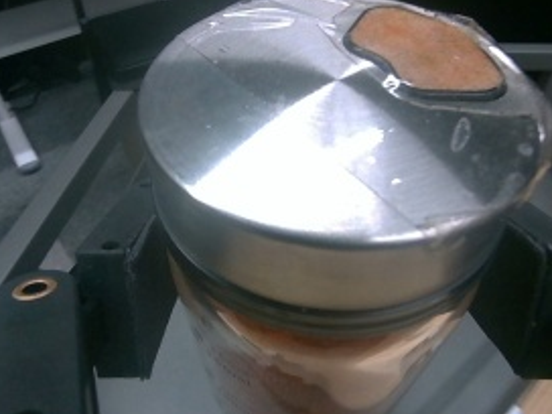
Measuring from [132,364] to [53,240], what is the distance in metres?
0.105

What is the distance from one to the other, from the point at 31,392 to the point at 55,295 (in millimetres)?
19

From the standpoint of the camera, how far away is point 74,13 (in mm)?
1818

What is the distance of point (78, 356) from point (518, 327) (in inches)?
2.94

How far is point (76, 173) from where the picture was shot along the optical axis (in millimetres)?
183

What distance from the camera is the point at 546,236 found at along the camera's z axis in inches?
3.07

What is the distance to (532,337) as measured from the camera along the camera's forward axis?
0.079 metres

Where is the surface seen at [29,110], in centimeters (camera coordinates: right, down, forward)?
(-112.3, -44.0, 199.7)

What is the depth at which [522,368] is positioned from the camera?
8.1cm

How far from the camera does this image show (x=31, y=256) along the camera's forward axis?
0.510 ft

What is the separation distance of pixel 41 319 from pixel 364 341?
0.152ft

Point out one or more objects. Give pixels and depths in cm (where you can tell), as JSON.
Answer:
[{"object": "glass jar", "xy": [325, 161]}, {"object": "dark grey metal box", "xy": [78, 173], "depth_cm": 18.4}]

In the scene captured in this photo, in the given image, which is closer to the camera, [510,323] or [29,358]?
[29,358]

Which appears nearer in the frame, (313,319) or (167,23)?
(313,319)

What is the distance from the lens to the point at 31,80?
2156mm

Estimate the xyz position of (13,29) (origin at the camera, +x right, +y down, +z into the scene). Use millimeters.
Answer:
(-1078, -729, 1790)

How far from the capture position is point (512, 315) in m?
0.083
